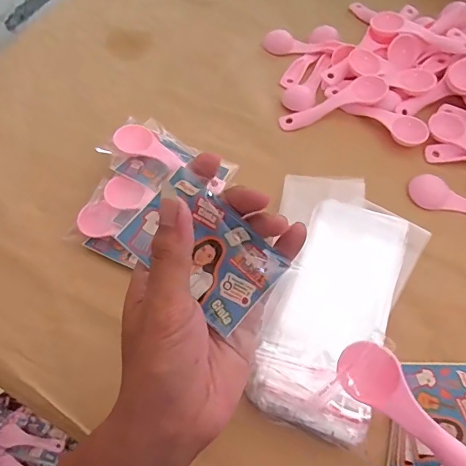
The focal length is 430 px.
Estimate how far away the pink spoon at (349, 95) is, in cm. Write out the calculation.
Edge pixels: (284, 130), (384, 80)
True size across the line of sight ≈ 11.5 cm
Size in the image = √((384 - 284)² + (130 - 80)²) = 112 px
Depth = focal length · true size / size in the image = 430 · 11.5 / 112 = 44.2 cm
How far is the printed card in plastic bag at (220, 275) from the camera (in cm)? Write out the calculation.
Edge pixels: (149, 201), (258, 301)
True size across the line of sight ≈ 9.0 cm
Size in the image = √((258 - 149)² + (301 - 201)²) = 148 px
Depth = focal length · true size / size in the image = 430 · 9.0 / 148 = 26.1 cm
